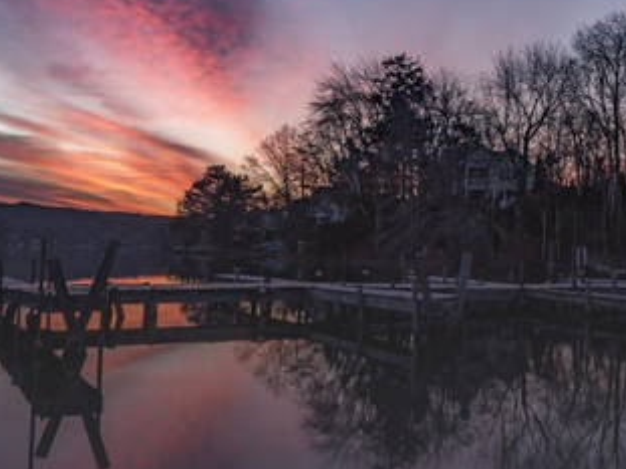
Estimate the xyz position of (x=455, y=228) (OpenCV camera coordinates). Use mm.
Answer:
(10015, -406, 48000)

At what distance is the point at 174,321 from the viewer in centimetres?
3118

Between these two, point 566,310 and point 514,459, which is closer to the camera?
point 514,459

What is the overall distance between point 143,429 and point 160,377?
513 cm

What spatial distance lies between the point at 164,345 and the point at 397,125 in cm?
3199

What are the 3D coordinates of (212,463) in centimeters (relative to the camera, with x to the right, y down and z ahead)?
(-154, 362, 1179)

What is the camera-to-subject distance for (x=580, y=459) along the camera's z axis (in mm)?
11345

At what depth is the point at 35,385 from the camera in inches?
651

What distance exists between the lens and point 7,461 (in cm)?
1181

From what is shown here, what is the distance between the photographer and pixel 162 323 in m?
30.3

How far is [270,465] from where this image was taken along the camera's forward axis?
459 inches

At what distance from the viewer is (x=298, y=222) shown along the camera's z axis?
68597 millimetres

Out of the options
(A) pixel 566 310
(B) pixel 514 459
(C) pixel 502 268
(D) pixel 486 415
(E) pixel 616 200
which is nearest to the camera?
(B) pixel 514 459

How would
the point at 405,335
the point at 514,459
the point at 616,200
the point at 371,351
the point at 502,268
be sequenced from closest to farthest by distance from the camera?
1. the point at 514,459
2. the point at 371,351
3. the point at 405,335
4. the point at 502,268
5. the point at 616,200

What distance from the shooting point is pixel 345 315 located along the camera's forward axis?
32.3 m

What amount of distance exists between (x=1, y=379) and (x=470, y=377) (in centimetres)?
1138

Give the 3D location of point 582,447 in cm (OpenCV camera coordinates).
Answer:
(474, 376, 1200)

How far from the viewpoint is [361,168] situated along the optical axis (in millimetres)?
55647

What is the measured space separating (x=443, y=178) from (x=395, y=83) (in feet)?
33.7

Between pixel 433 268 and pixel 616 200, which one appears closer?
pixel 433 268

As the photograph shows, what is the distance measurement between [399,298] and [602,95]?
39691mm

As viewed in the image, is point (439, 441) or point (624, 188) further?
point (624, 188)

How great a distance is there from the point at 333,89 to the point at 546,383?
4292 centimetres
